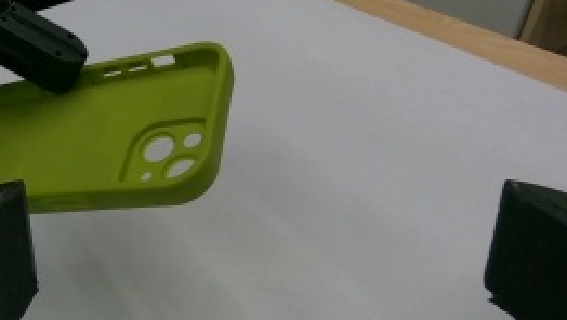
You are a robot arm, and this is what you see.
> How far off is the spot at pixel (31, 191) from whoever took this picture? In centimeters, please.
16.5 cm.
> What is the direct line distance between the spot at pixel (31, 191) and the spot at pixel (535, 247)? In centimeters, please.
15.7 cm.
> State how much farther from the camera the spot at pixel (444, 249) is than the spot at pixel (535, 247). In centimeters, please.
19.3 cm.
